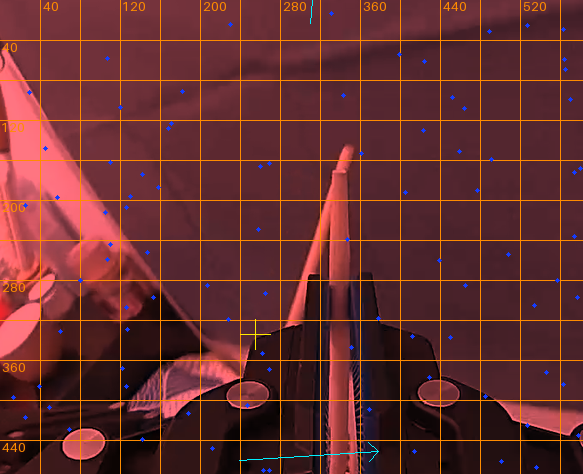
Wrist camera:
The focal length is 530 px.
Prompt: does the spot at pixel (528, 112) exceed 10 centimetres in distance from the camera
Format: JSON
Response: {"value": true}

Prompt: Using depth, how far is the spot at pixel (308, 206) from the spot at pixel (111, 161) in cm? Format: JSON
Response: {"value_cm": 24.4}

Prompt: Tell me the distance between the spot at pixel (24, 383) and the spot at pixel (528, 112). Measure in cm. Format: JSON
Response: {"value_cm": 66.9}

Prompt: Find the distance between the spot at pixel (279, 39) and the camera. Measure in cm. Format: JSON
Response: {"value_cm": 26.2}

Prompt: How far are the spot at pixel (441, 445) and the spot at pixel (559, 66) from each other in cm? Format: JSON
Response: {"value_cm": 17.0}

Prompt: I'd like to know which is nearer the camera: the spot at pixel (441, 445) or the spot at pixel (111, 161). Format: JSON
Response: {"value": "spot at pixel (441, 445)"}

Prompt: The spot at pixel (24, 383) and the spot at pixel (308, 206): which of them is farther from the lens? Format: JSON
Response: {"value": "spot at pixel (24, 383)"}

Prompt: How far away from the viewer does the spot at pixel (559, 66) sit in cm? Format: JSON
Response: {"value_cm": 18.4}

